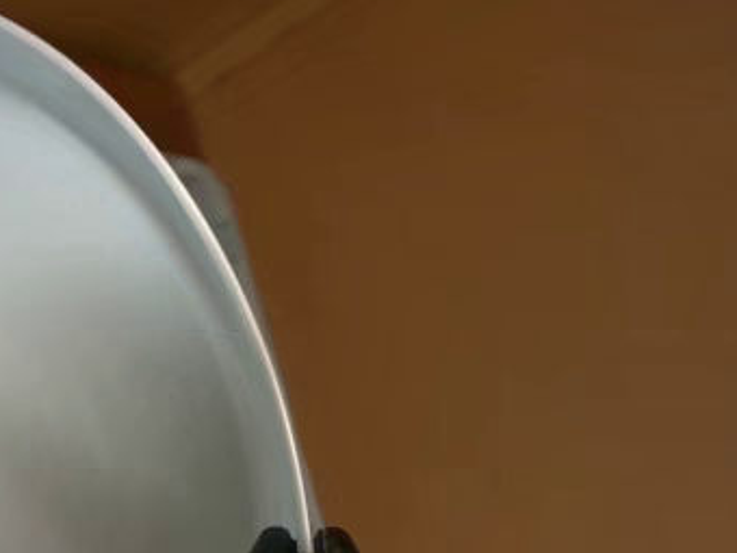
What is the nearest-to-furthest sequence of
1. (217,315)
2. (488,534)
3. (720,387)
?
(217,315) → (720,387) → (488,534)

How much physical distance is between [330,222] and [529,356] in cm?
18.0

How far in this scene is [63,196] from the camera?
125mm

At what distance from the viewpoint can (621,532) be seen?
0.462 metres

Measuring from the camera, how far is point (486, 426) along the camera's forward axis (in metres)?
0.496

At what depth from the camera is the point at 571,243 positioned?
47.0 cm

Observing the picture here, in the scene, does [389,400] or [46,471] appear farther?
[389,400]

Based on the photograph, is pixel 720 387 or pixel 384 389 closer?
pixel 720 387

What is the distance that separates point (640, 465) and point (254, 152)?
1.207 ft

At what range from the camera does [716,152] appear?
43.1 centimetres

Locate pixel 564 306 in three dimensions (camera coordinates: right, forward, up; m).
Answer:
(0.127, 0.473, -0.020)

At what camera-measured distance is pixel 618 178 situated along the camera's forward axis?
0.456 m

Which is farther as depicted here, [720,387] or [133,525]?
[720,387]

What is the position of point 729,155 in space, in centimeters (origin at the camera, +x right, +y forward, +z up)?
(20.7, 42.8, 7.0)

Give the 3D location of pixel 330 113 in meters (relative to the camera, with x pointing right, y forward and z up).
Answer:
(-0.031, 0.549, 0.126)

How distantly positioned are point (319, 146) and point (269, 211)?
2.66 inches

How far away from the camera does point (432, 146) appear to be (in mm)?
511

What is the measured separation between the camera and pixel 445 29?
1.663 feet

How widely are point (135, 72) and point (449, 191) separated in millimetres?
288

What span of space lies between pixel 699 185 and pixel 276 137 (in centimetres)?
30.7

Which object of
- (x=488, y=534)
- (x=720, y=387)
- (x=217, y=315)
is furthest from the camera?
(x=488, y=534)

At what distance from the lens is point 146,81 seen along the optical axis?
58.9cm

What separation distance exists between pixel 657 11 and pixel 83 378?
1.396 ft
